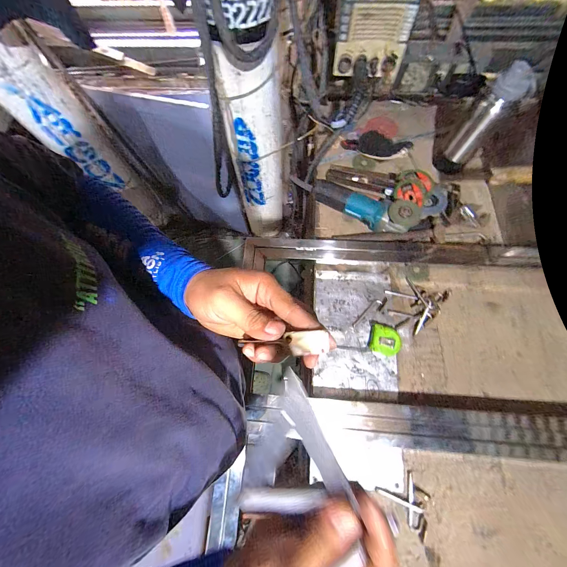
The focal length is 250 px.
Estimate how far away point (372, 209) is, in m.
0.611
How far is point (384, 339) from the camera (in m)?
0.558
